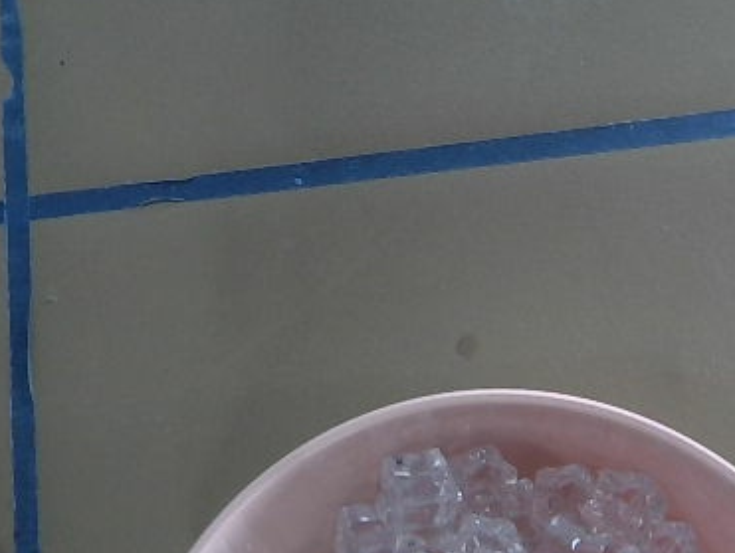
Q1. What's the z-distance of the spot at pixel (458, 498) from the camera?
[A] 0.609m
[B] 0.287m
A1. [B]

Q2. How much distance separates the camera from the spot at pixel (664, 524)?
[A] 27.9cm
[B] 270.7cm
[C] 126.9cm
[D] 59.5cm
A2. [A]

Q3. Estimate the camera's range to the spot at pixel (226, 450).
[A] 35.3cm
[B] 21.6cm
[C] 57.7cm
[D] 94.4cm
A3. [A]

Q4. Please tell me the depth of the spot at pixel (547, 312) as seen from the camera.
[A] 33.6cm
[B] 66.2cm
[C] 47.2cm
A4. [A]

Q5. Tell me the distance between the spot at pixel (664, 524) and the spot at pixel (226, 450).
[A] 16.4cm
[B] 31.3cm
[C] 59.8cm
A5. [A]

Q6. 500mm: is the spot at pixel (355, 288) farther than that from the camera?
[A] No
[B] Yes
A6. [A]

